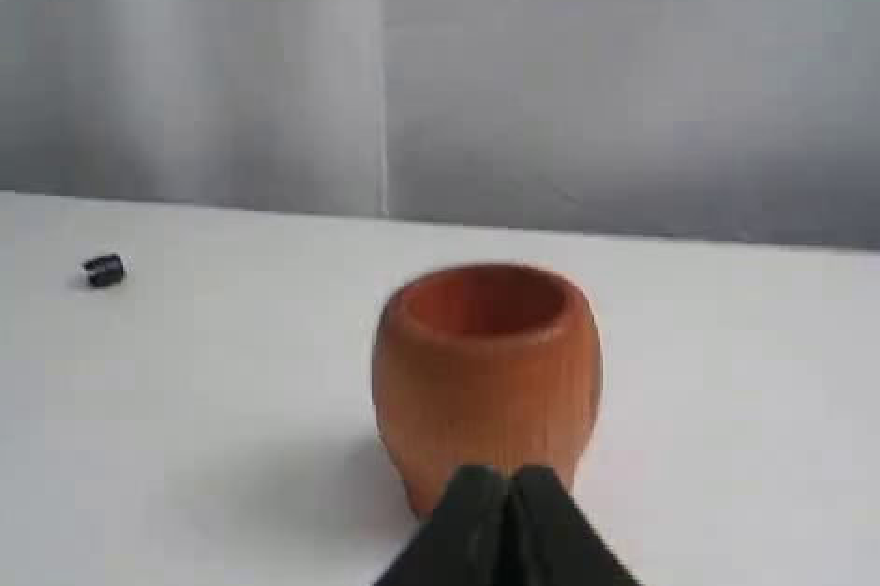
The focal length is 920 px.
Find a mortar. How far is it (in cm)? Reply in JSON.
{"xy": [484, 370], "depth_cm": 36.5}
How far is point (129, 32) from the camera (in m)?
0.821
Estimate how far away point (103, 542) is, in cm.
42.7
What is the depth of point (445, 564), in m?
0.089
